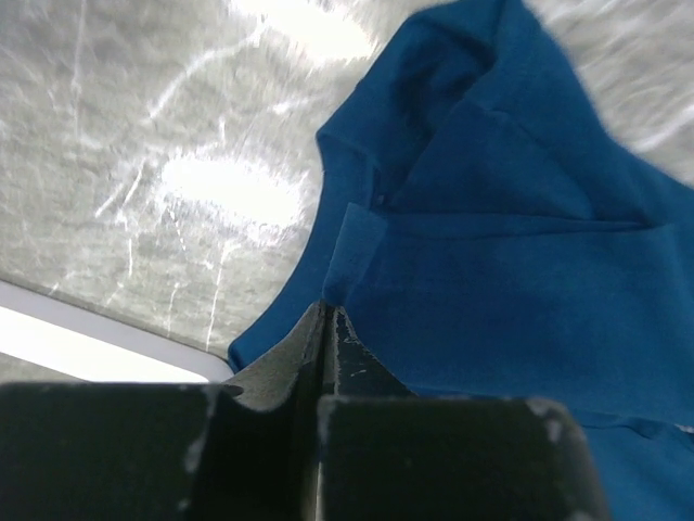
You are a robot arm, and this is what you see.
1. Camera distance of the point at (x=689, y=279), in centimetres? Round it.
21 centimetres.
2. Camera distance of the point at (x=693, y=258), in centimetres? Round it.
20 centimetres.
3. Camera distance of the point at (x=154, y=231), in centimetres? Round it.
21 centimetres.
4. Camera distance of the point at (x=578, y=458), in centimetres? Round it.
3 centimetres.
